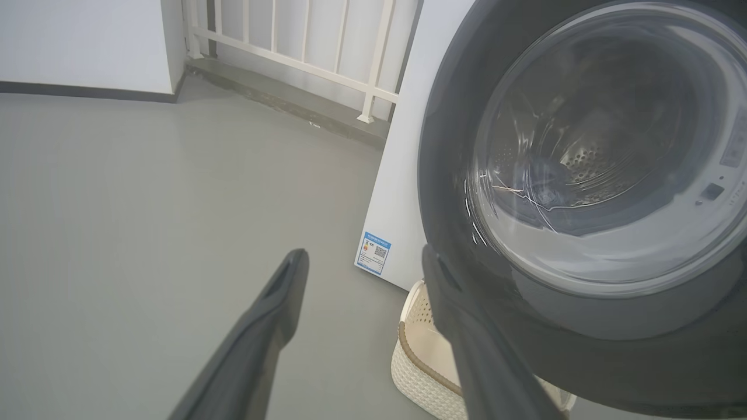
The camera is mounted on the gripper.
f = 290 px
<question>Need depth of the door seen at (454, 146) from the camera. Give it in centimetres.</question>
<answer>46.4 cm</answer>
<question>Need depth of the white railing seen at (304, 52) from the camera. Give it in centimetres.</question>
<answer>121.5 cm</answer>
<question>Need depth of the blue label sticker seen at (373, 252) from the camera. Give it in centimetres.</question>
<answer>66.5 cm</answer>
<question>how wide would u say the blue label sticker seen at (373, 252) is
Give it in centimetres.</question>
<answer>6.6 cm</answer>
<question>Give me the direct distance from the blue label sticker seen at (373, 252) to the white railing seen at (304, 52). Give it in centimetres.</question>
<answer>98.5 cm</answer>
